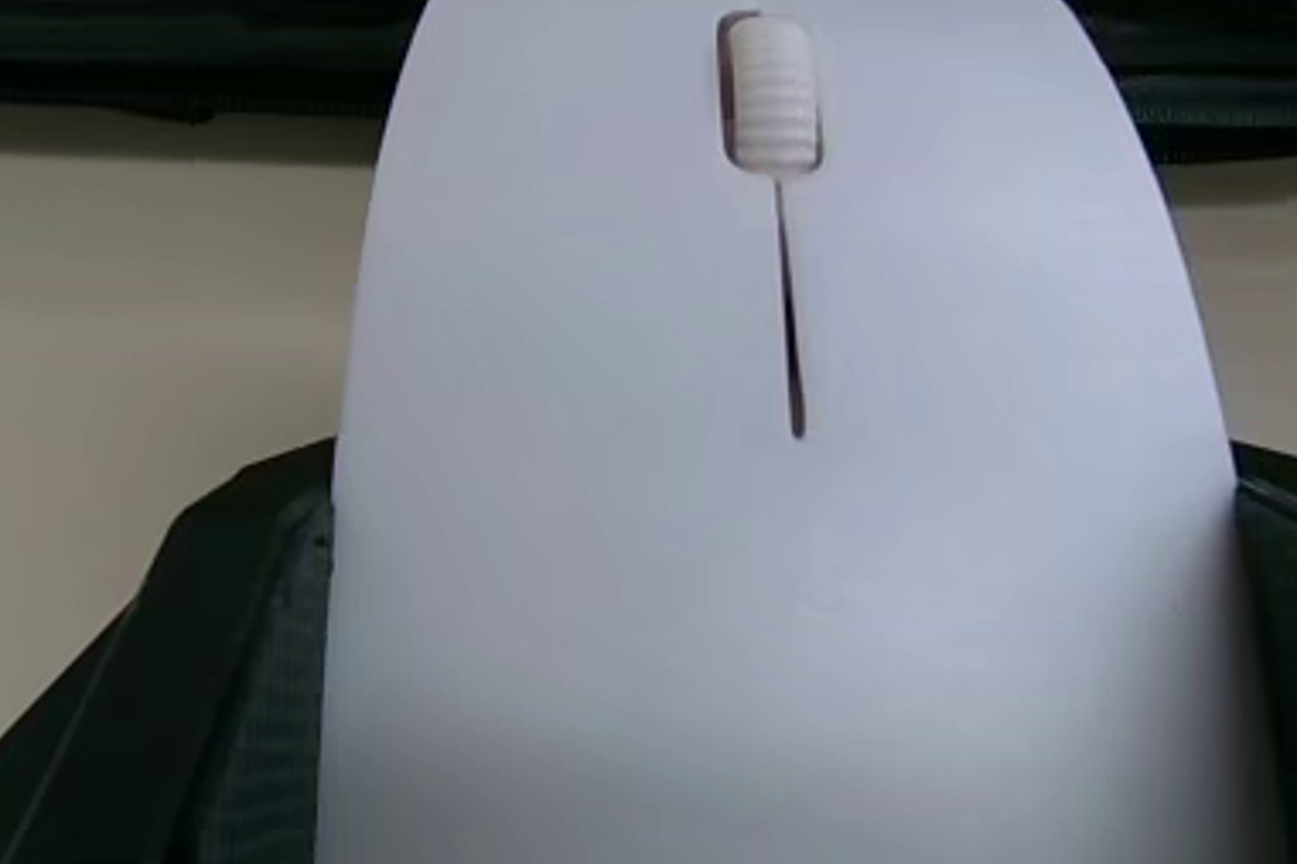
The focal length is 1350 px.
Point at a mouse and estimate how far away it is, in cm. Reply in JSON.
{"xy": [803, 790], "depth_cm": 7.0}
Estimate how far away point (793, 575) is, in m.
0.075
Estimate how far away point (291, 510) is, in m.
0.076
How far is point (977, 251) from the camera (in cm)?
8.6
